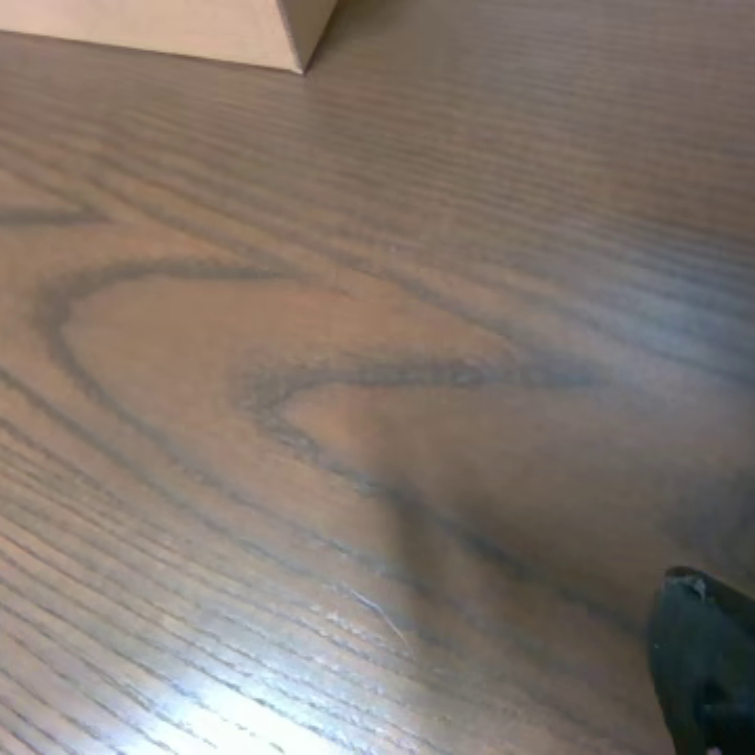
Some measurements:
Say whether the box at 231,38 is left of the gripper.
yes
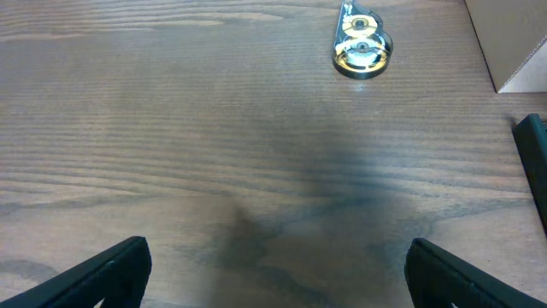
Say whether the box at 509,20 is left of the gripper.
no
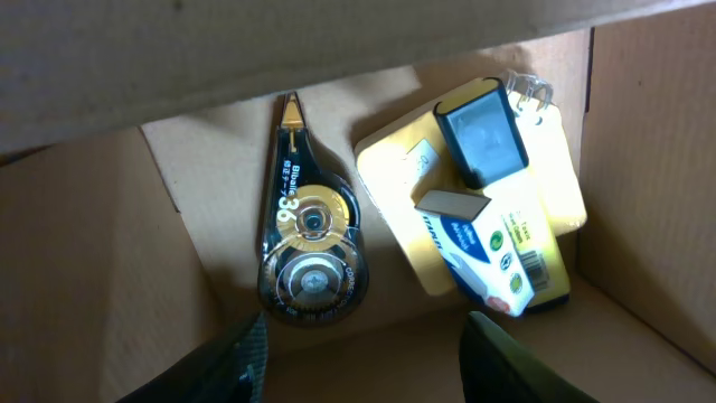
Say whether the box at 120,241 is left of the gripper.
yes
